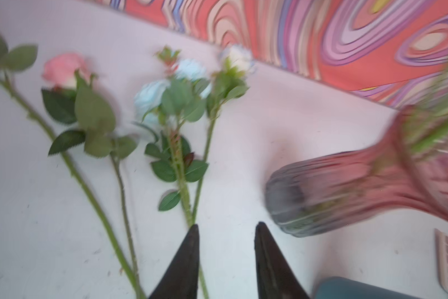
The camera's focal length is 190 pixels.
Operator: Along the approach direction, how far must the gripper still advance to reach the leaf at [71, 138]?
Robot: about 143mm
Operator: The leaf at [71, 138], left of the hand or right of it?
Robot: left
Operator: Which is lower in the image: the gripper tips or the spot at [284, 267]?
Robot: the spot at [284, 267]
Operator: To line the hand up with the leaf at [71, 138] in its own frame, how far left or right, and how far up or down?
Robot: left 195mm, down 28mm
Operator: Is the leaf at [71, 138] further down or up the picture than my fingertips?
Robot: up
